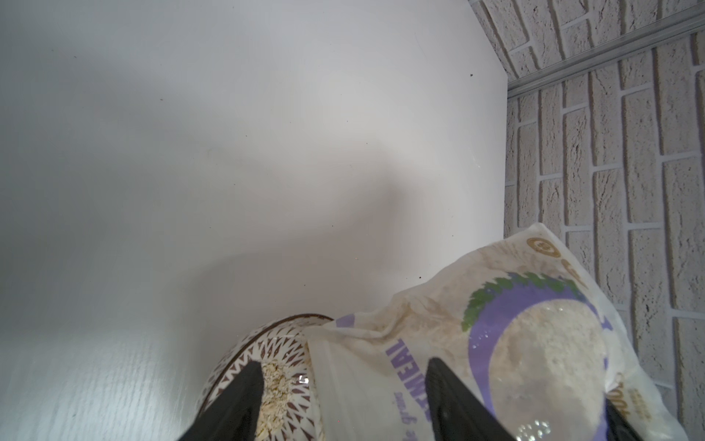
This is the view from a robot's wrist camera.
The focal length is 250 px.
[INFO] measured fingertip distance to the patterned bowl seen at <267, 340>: 6.7 centimeters
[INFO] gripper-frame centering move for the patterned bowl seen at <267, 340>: left: 4.6 centimeters; down: 3.2 centimeters
